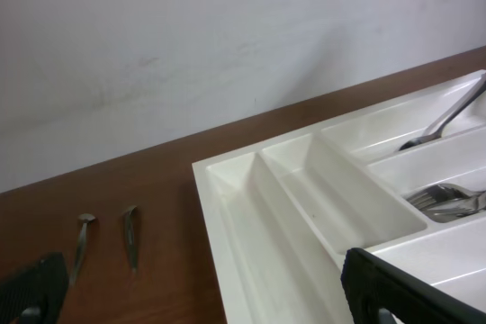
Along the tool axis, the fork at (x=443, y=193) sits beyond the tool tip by 0.182 metres.
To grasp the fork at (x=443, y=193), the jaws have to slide right.
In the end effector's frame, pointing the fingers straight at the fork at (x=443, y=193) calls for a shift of 0.242 metres to the right and 0.086 metres down.
